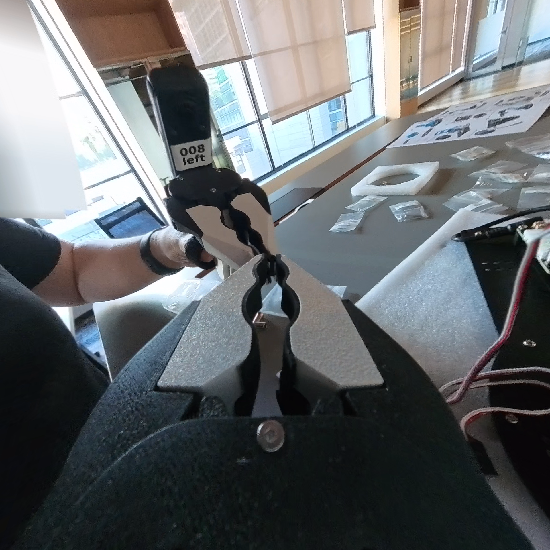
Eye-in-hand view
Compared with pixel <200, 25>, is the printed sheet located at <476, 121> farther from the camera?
no

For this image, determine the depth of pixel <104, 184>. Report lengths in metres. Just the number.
2.735

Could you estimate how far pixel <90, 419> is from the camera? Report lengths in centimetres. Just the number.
5.8

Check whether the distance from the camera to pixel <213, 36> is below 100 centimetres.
no

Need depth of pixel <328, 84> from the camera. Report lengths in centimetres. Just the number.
431.7

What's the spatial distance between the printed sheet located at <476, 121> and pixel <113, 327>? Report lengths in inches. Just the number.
35.4

